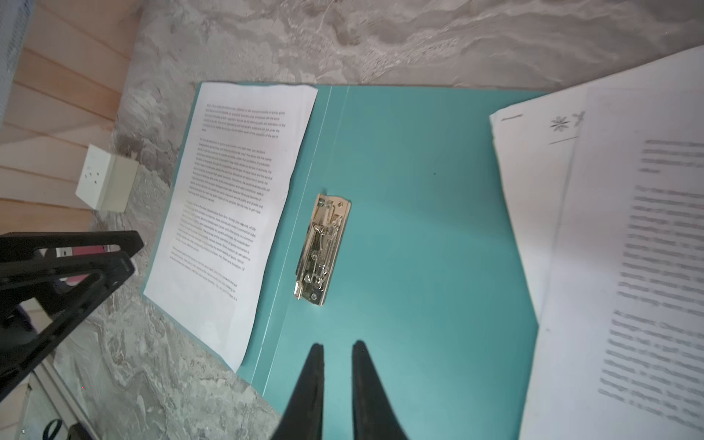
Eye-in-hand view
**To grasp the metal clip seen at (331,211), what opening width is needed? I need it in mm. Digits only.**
35

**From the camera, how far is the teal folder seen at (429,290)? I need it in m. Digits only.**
0.195

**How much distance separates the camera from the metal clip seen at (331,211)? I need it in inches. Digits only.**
9.5

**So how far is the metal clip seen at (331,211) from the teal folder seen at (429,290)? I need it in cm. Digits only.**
10.9

